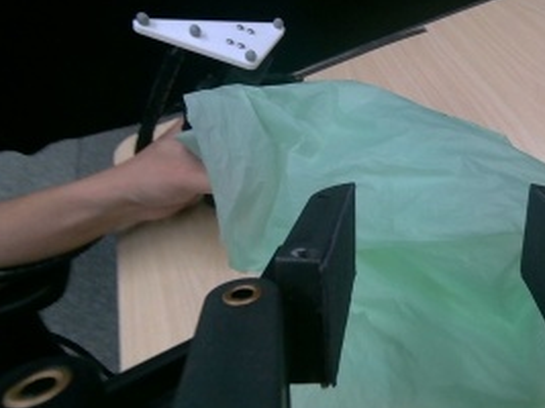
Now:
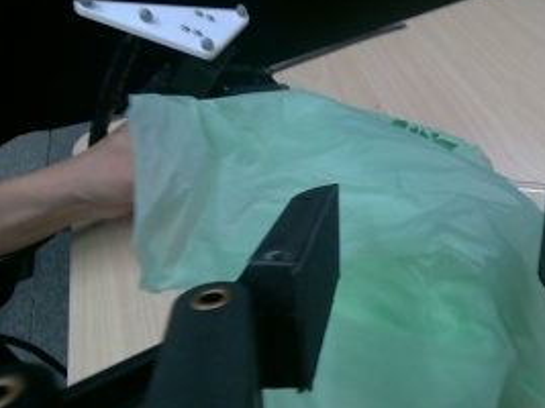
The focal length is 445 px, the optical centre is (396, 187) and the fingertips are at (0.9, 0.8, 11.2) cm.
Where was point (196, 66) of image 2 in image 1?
[240, 75]
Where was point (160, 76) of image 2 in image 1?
[203, 85]
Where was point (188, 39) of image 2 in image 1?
[233, 52]
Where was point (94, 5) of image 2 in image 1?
[150, 23]
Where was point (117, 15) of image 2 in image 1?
[169, 31]
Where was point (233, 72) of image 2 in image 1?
[271, 80]
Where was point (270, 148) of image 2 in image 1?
[328, 138]
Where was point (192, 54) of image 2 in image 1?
[237, 65]
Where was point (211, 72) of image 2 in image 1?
[254, 81]
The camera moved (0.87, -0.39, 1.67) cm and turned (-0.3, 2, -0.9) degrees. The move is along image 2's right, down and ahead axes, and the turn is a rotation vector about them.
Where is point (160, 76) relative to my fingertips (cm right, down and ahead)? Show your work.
In image 1: (203, 85)
Lens distortion: small
Corrected for the turn = (203, 85) rotated by (0.3, -2, 0.9) degrees = (186, 78)
Shift in x = 186 - 160 = 26 px
Pixels from centre = 186 - 396 = -210 px
Depth = (focal length * move right - pixels from centre * move ahead) / shift = (445 * 0.87 - (-210) * 1.67) / 26 = (387.15 - (-350.7)) / 26 = 737.85 / 26 = 28.4 cm
Right of the camera = (x - centre x) * depth / focal length = (160 - 396) * 28.4 / 445 = -15.1 cm
Down from the camera = (y - centre y) * depth / focal length = (76 - 187) * 28.4 / 445 = -7.1 cm
Offset = (right, down, depth) - fingertips = (-15.1, -7.1, 28.4) - (0.9, 0.8, 11.2) = (-16.0, -7.9, 17.2) cm
If I closed now, would that point be between the fingertips? no
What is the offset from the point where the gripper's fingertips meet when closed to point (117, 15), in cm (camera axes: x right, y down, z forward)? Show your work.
In image 1: (169, 31)
Lens distortion: small
Corrected for the turn = (169, 31) rotated by (0.3, -2, 0.9) degrees = (151, 22)
Shift in x = 151 - 117 = 34 px
Pixels from centre = 151 - 396 = -245 px
Depth = (focal length * move right - pixels from centre * move ahead) / shift = (445 * 0.87 - (-245) * 1.67) / 34 = (387.15 - (-409.15)) / 34 = 796.3 / 34 = 23.4 cm
Right of the camera: about -14.9 cm
Down from the camera: about -9.2 cm
Offset = (right, down, depth) - fingertips = (-14.9, -9.2, 23.4) - (0.9, 0.8, 11.2) = (-15.8, -10.0, 12.2) cm
If I closed now, would that point be between the fingertips? no
